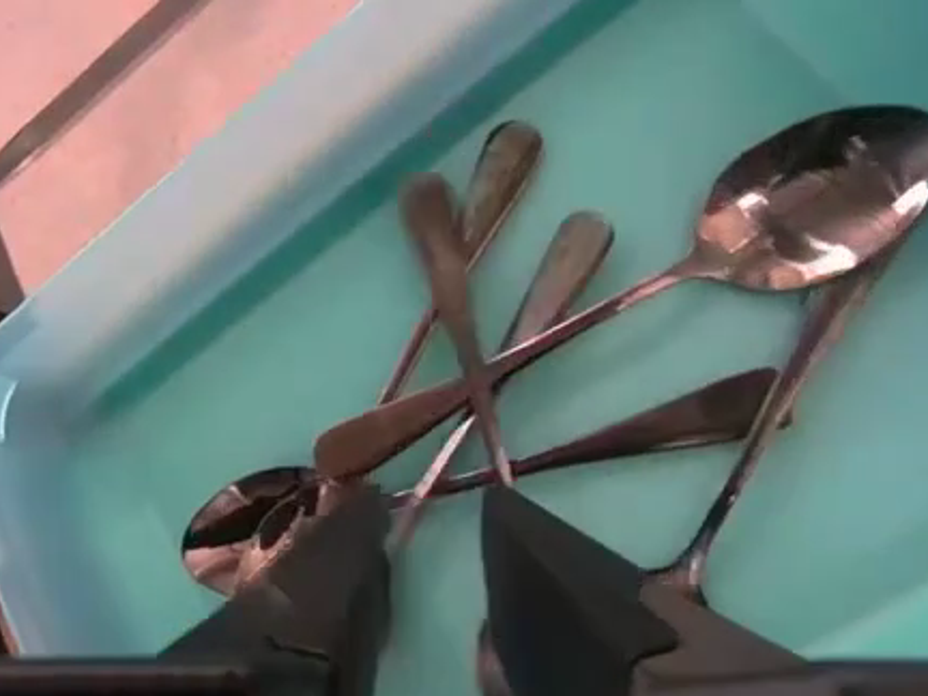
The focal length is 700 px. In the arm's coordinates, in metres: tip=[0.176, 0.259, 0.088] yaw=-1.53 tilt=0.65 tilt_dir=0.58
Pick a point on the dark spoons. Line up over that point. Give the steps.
Dark spoons: at (578, 323)
Spot straight below the gripper: (532, 523)
Gap right in the picture: about 0.016 m
Gap up in the picture: about 0.055 m
Picture right, in the arm's axes = (cos(yaw), sin(yaw)) = (cos(-1.53), sin(-1.53)) = (0.041, -0.999)
Picture up, in the arm's axes = (-sin(yaw), cos(yaw)) = (0.999, 0.041)
Move = gap right * picture right + gap up * picture up = 0.016 * (0.041, -0.999) + 0.055 * (0.999, 0.041) = (0.056, -0.014) m
Target = tip + move = (0.176, 0.259) + (0.056, -0.014) = (0.232, 0.245) m
Length of the move = sqrt(0.056^2 + (-0.014)^2) = 0.058 m
Lined up already (within 0.02 m)? 0.058 >= 0.02, so no
